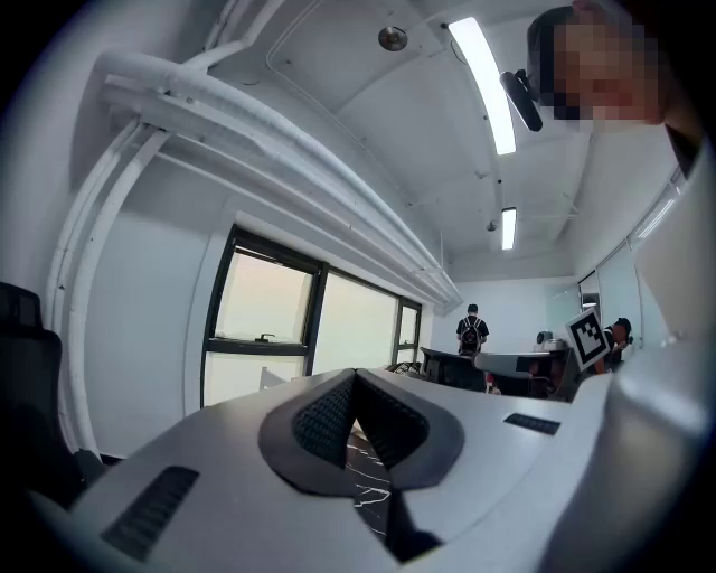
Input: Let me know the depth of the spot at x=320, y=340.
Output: 1.707 m
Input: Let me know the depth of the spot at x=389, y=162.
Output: 1.959 m
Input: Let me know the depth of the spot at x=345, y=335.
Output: 1.970 m
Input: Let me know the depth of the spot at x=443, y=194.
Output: 2.290 m
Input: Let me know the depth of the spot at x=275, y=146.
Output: 0.683 m
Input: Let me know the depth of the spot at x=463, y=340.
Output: 2.365 m
